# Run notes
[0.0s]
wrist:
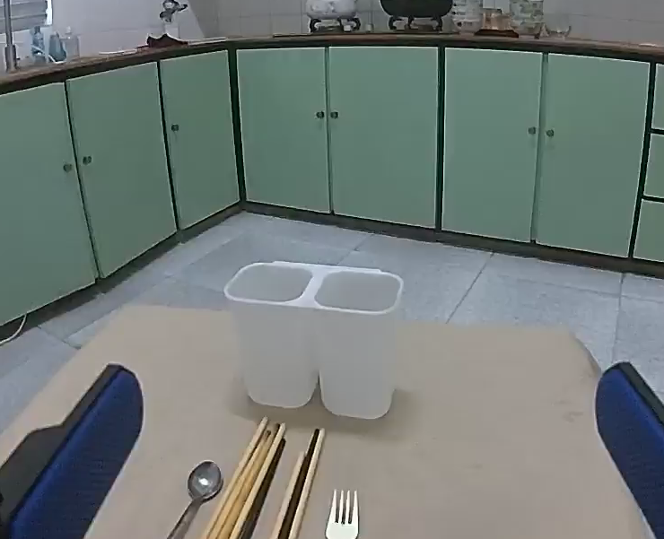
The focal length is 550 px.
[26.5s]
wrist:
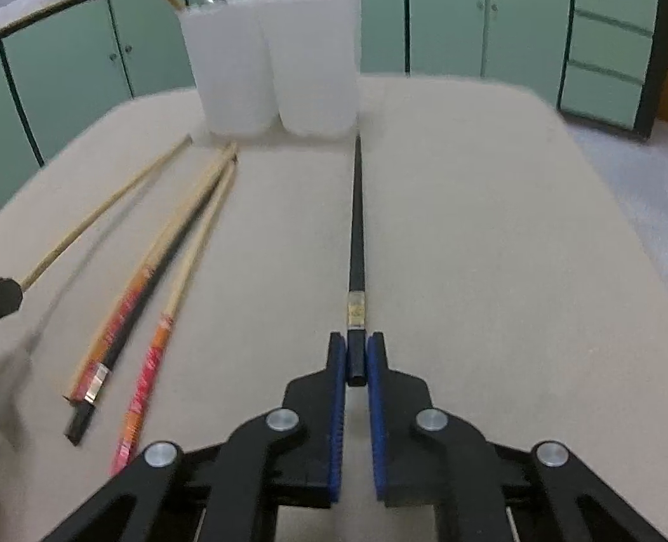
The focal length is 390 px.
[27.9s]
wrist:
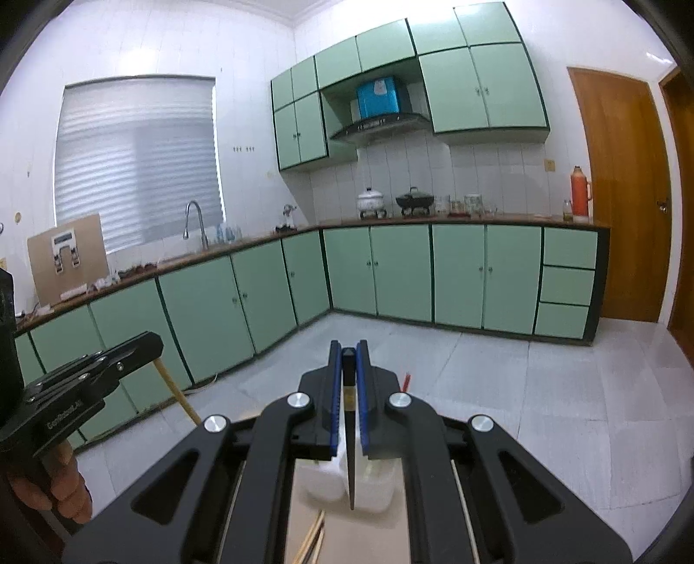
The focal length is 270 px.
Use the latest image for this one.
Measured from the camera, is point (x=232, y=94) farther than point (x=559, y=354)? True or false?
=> true
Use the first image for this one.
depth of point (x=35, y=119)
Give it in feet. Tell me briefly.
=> Approximately 4.8 feet.
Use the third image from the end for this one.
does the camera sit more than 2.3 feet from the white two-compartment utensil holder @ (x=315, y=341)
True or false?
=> false
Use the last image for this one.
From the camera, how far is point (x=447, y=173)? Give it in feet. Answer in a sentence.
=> It's 6.3 feet away.
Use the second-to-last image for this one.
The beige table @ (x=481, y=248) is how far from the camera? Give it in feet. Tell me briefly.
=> Somewhere near 0.7 feet.
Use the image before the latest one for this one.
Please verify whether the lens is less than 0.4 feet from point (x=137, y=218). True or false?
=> false
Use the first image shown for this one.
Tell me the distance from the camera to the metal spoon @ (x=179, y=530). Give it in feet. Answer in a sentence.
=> I'd estimate 1.3 feet.
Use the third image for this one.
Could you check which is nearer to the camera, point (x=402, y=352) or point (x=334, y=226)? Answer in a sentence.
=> Point (x=402, y=352) is the nearer one.
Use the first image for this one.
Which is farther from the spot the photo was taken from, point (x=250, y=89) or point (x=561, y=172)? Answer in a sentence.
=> Point (x=250, y=89) is the more distant one.
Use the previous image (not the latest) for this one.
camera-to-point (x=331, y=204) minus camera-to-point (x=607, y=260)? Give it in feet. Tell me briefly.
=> Estimated 0.2 feet.
